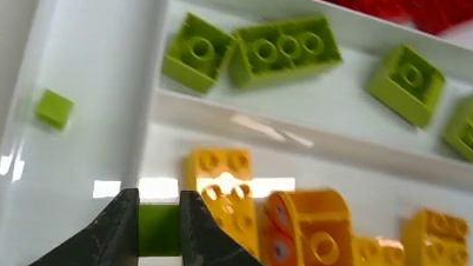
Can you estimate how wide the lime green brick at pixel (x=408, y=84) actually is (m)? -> Close to 0.043 m.
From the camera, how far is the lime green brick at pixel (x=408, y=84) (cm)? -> I'd estimate 28.5 cm.
